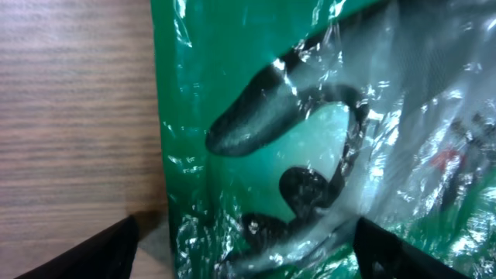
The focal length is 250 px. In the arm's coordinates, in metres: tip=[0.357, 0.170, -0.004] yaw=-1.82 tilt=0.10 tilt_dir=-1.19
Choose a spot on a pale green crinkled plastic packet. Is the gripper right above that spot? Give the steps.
Pale green crinkled plastic packet: pixel (328, 101)
Going straight down, the gripper lands at: (244, 231)
Error right in the picture ≈ 0.027 m
Error up in the picture ≈ 0.048 m
Picture right, in the arm's axes = (cos(yaw), sin(yaw)) = (cos(-1.82), sin(-1.82)) = (-0.247, -0.969)
Picture up, in the arm's axes = (-sin(yaw), cos(yaw)) = (0.969, -0.247)
Move = error right × picture right + error up × picture up = 0.027 × (-0.247, -0.969) + 0.048 × (0.969, -0.247) = (0.040, -0.038) m
Goal = tip + move = (0.357, 0.170) + (0.040, -0.038) = (0.397, 0.132) m
Length of the move = √(0.040² + (-0.038)²) = 0.055 m
Lined up (within 0.02 m)? 0.055 ≥ 0.02, so no
